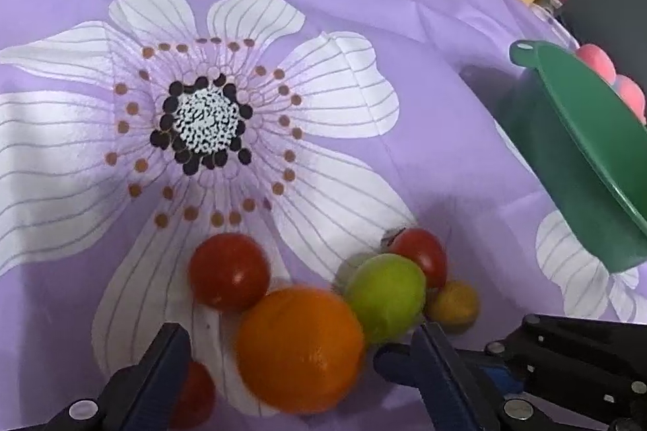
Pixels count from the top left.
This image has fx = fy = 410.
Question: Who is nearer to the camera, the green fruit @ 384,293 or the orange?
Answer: The orange

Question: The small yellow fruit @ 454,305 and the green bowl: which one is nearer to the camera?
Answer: The small yellow fruit

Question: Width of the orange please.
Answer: 4.4 centimeters

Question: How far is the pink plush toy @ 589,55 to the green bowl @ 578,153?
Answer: 49.8 centimeters

